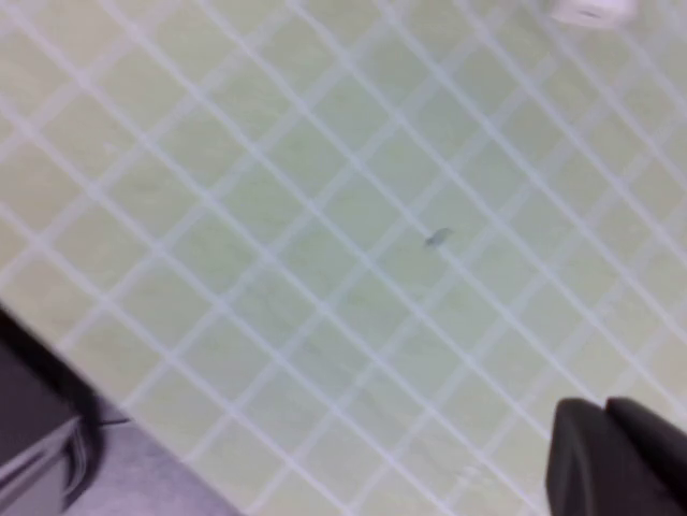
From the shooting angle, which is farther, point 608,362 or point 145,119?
point 608,362

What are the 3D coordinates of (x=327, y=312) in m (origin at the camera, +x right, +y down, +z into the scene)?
(-0.008, 0.024, 0.403)

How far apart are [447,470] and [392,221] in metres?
0.164

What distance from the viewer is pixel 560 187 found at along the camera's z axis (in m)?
0.450

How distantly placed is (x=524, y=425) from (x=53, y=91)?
1.166ft

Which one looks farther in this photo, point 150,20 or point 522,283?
point 522,283

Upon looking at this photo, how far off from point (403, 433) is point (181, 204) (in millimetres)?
197

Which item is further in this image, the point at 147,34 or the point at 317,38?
the point at 317,38

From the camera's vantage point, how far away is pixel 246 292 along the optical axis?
1.280ft

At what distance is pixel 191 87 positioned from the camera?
0.386 metres

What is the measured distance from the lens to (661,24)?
476mm

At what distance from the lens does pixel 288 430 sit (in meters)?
0.395

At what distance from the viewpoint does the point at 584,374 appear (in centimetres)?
45.1

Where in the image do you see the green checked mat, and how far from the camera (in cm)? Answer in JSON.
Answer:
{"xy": [323, 215], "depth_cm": 40.5}

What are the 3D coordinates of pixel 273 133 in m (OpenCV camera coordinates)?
(-0.042, -0.085, 0.398)

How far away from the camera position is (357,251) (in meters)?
0.410

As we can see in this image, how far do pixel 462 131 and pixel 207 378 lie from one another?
22.7 centimetres

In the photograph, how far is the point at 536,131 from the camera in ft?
1.462
